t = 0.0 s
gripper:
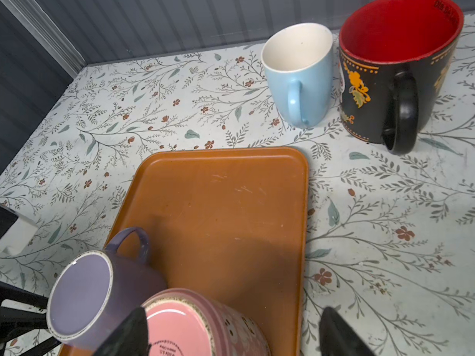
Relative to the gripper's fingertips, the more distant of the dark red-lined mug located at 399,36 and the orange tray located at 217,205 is the dark red-lined mug.
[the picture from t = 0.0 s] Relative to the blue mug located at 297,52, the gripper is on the left.
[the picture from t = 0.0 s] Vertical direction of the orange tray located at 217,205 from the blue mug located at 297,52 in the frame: down
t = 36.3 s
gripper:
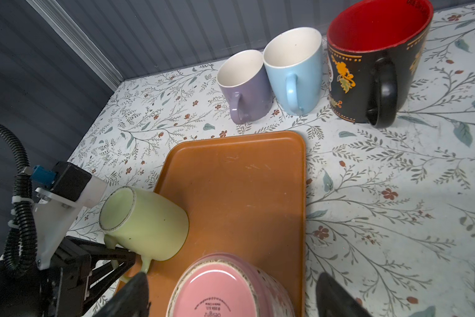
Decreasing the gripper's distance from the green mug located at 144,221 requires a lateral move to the left.
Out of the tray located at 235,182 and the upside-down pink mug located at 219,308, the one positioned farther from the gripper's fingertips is the tray.
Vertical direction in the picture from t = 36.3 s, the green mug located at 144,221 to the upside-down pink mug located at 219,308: down.
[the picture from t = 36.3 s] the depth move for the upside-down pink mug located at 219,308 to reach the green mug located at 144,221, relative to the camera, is farther
